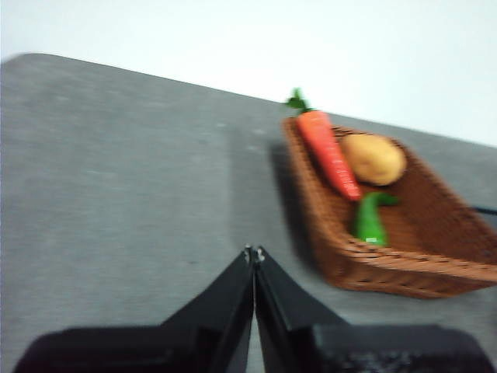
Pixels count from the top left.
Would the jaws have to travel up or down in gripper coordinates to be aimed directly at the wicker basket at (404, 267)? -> Down
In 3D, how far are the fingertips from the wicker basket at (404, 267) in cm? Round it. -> About 18 cm
